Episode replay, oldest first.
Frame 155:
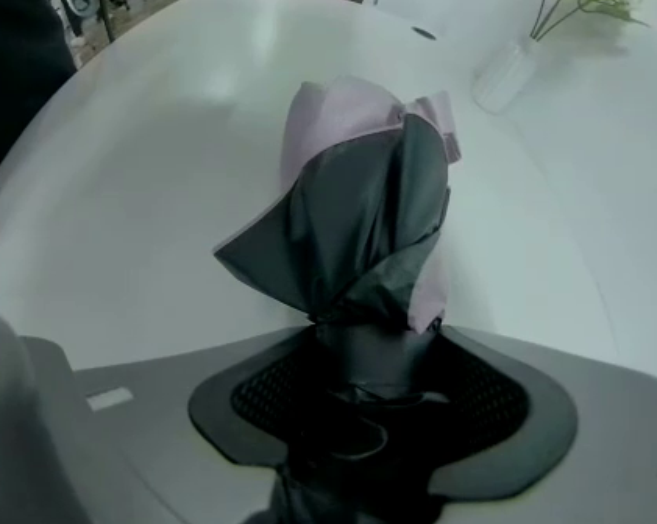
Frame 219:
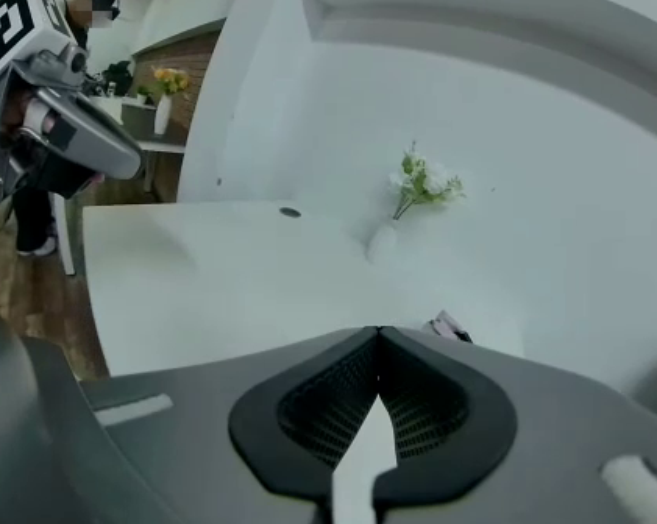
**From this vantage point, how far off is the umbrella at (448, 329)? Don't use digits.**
Thirty-two centimetres

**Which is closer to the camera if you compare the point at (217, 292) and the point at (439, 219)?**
The point at (217, 292)

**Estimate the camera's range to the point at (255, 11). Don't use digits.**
Fifty-four centimetres

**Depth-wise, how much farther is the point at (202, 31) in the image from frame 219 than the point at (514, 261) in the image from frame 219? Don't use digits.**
Sixty-four centimetres

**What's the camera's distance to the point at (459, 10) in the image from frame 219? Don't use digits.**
Thirty-two centimetres

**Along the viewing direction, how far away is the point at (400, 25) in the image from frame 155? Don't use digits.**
Thirty-four centimetres

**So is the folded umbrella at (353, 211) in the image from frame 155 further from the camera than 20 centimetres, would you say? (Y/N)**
N

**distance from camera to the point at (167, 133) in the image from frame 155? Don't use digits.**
Fifteen centimetres

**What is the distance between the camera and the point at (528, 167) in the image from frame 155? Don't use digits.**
Twenty-one centimetres

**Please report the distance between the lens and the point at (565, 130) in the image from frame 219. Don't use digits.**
Twenty-eight centimetres

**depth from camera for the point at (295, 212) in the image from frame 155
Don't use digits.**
Ten centimetres

